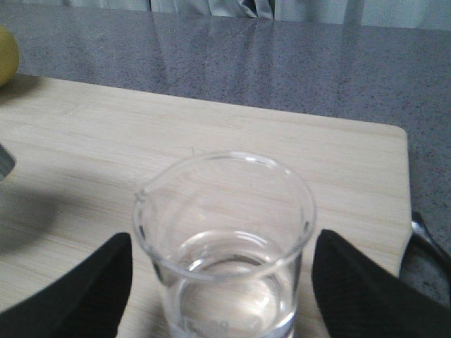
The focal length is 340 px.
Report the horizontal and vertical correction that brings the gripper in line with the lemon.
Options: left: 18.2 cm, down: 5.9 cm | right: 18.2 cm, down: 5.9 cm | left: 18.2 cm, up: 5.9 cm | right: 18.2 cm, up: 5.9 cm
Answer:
left: 18.2 cm, up: 5.9 cm
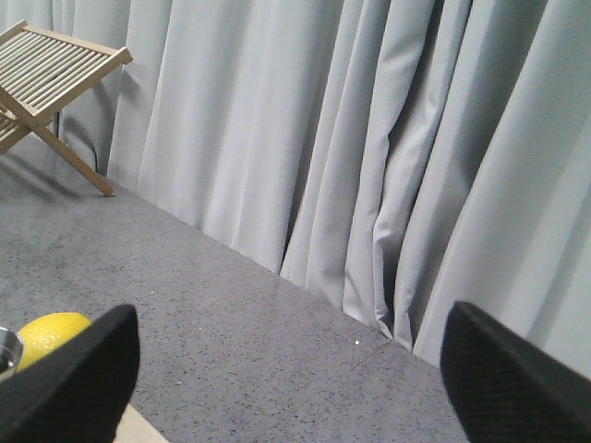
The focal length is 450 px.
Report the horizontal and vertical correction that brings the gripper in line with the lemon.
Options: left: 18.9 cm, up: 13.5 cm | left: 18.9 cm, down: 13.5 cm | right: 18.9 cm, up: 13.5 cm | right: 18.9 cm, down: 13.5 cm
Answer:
left: 18.9 cm, down: 13.5 cm
